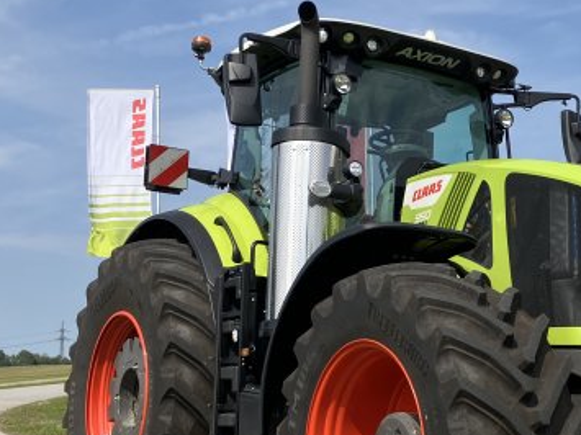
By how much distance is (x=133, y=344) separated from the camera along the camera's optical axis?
20.9 feet

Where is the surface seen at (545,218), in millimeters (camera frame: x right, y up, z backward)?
(1049, -4, -4350)

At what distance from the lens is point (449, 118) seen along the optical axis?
5.94 m

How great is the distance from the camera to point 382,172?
5564mm

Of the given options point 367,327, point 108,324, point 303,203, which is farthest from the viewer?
point 108,324

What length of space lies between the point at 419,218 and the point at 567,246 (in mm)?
991

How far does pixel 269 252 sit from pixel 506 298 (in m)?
1.85

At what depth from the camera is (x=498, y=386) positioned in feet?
11.8

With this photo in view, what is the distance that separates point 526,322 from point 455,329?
258 mm

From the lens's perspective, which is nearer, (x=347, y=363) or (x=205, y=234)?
(x=347, y=363)

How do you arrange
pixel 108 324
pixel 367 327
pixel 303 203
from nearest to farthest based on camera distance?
1. pixel 367 327
2. pixel 303 203
3. pixel 108 324

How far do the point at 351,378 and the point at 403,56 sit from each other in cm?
211

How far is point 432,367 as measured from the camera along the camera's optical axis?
147 inches

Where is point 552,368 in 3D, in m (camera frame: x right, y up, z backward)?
(0.90, -0.52, -3.63)

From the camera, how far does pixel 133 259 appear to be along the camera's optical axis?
6.32 meters

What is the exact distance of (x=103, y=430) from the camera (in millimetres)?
6616

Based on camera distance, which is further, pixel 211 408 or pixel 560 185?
pixel 211 408

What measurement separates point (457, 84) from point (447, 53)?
224mm

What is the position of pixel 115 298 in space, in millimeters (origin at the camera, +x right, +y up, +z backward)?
(-1004, -470, -6399)

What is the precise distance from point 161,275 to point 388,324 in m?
2.18

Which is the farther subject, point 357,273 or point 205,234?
point 205,234

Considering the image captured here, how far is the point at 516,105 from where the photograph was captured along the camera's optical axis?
6.21 meters

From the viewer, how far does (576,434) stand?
11.5 ft
